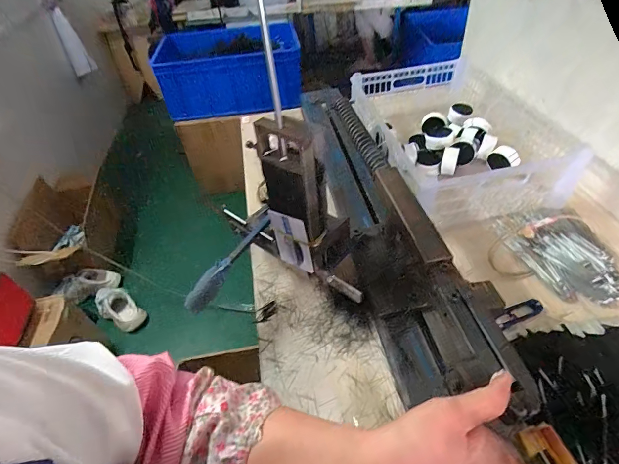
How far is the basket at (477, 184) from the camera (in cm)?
68.4
